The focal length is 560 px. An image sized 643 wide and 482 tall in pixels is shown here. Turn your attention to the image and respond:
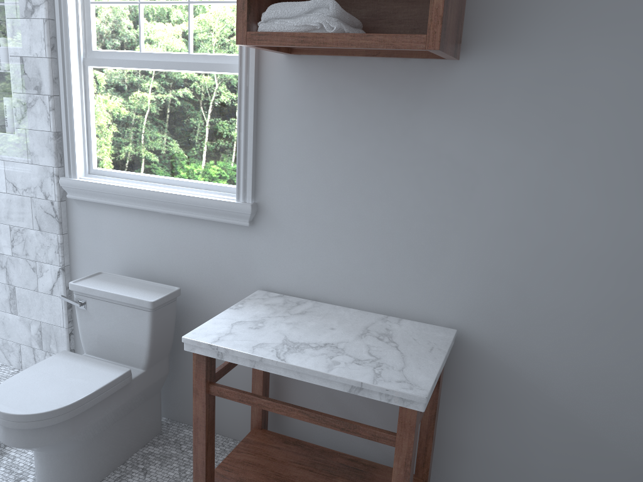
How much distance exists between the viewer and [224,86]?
13930 millimetres

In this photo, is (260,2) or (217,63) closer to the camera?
(260,2)

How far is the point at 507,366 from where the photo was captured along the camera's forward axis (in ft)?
6.64

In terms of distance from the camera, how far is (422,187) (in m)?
2.00

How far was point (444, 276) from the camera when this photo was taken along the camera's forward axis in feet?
6.69

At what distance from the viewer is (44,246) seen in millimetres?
4913

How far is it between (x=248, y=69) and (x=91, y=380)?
134cm

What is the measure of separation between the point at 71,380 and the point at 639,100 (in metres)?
2.19

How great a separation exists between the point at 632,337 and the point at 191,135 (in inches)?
520

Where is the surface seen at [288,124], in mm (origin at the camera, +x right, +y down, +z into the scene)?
(-127, -448, 2143)

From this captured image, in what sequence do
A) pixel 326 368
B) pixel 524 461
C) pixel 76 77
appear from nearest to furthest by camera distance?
pixel 326 368 → pixel 524 461 → pixel 76 77

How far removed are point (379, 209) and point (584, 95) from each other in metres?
0.77

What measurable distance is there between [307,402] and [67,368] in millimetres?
985

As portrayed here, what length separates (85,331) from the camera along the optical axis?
2.43 metres

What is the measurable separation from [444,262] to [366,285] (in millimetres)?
321

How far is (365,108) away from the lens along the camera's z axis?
2.02 m

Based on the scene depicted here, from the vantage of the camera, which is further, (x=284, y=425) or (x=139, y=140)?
(x=139, y=140)

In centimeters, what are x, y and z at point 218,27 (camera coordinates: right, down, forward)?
(-256, -534, 1391)

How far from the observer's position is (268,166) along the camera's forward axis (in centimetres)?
221

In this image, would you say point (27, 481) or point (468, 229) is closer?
point (468, 229)

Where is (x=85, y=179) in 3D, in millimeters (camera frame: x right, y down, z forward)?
(-1092, -286, 2572)

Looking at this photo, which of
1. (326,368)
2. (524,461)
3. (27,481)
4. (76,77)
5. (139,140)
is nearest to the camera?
(326,368)

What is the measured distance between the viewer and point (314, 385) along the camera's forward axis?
2.36 metres
